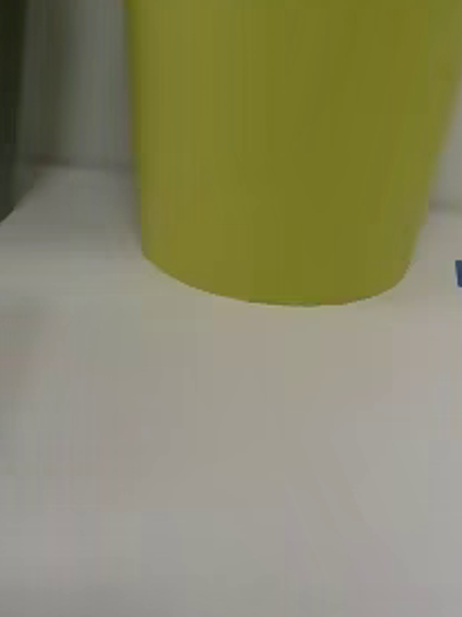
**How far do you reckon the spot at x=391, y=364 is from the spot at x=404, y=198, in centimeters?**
about 9.1 cm

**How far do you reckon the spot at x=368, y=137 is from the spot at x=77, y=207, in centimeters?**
about 21.1 cm

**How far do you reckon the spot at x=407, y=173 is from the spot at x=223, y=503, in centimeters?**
about 20.4 cm

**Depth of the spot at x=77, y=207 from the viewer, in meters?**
about 0.545 m

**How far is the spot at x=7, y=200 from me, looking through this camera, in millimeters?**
about 524 mm

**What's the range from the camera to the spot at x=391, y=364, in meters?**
about 0.405 m

